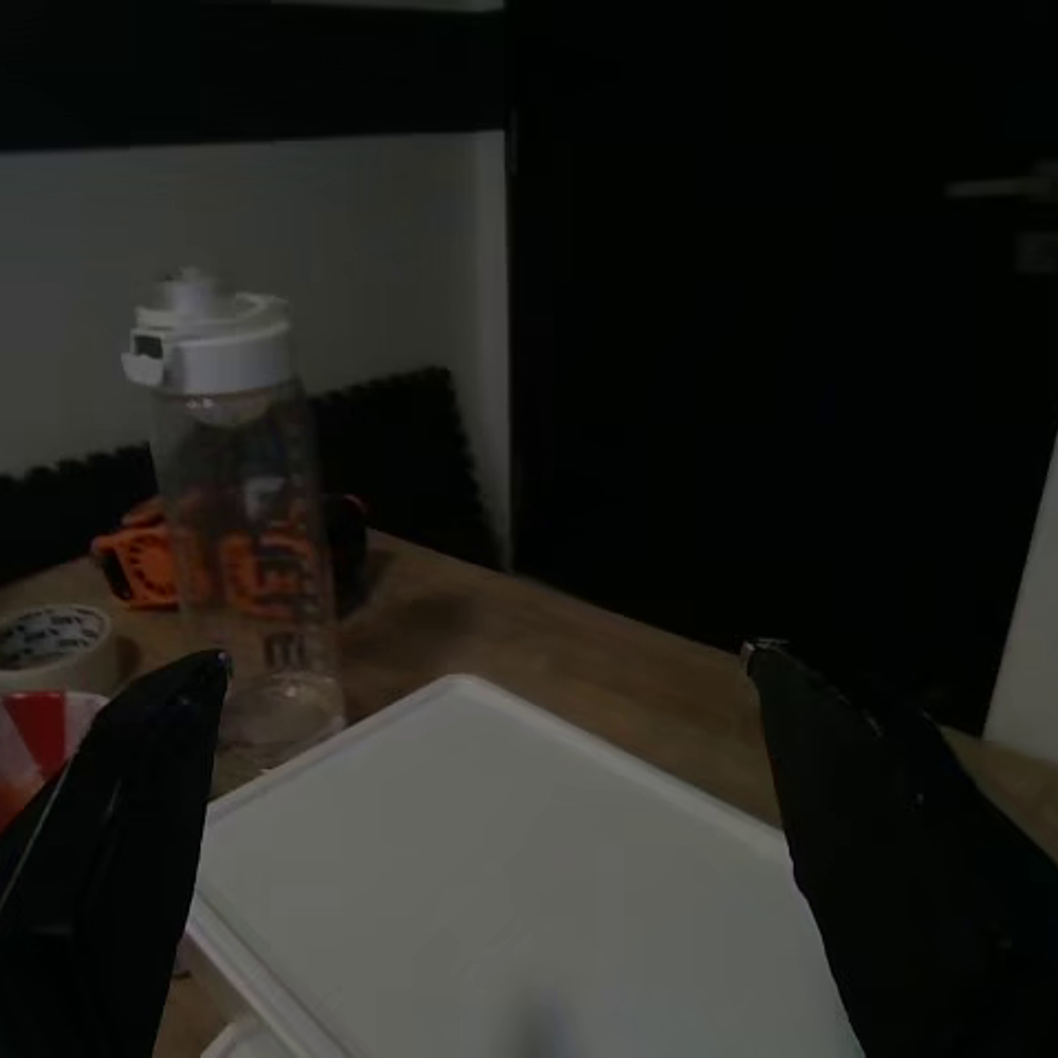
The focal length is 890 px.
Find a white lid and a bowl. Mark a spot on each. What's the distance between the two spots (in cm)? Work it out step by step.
White lid: at (208, 342), depth ≈ 38.1 cm
Bowl: at (23, 737), depth ≈ 44.4 cm
Difference across the image ≈ 21.3 cm
Depth difference = 44.4 - 38.1 = 6.3 cm
Total distance = sqrt(difference across the image^2 + depth difference^2) = sqrt(21.3^2 + 6.3^2) = 22.2 cm
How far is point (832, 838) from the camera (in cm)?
8.7
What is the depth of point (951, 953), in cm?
6.9
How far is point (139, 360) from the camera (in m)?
0.386
